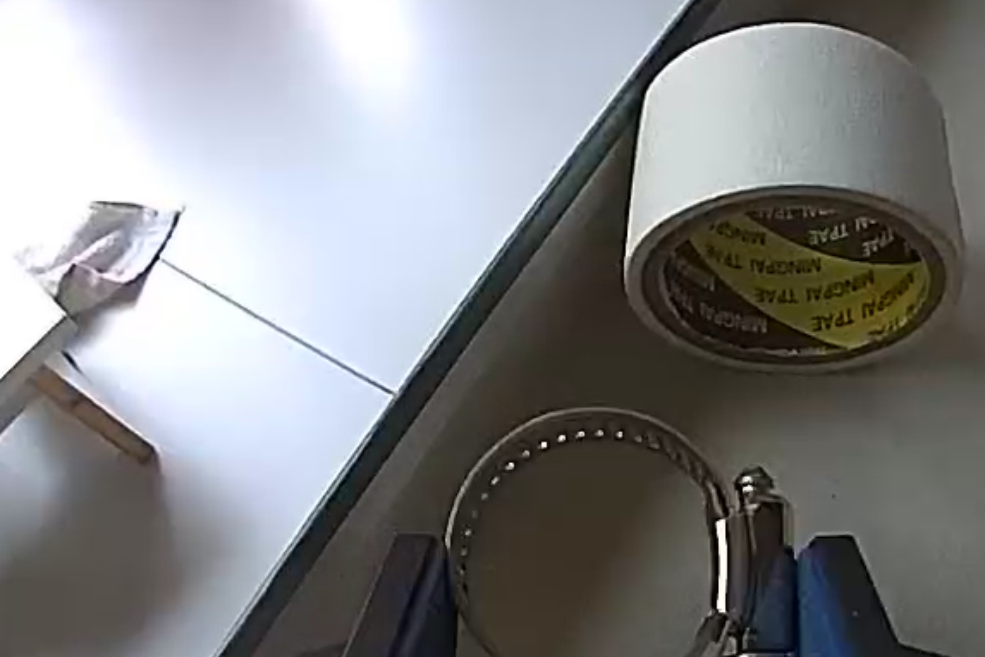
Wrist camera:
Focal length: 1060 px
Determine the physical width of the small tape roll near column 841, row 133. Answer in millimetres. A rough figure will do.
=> 43 millimeters.
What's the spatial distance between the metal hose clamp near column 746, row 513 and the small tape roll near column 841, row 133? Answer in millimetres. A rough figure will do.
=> 49 millimeters.
